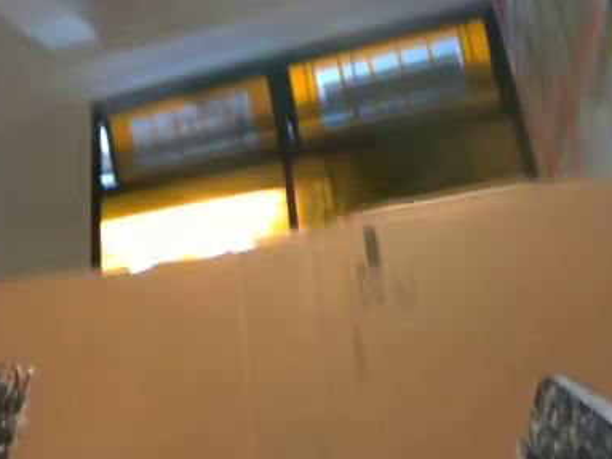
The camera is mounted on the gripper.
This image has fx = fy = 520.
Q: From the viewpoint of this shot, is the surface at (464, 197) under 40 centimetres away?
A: No.
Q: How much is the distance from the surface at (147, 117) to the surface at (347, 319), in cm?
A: 281.7 centimetres.
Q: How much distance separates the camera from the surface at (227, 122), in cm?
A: 314.5 centimetres.
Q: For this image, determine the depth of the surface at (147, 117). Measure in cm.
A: 328.5 centimetres.
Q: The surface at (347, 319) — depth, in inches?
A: 32.9 inches.
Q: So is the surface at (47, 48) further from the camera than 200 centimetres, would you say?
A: Yes.
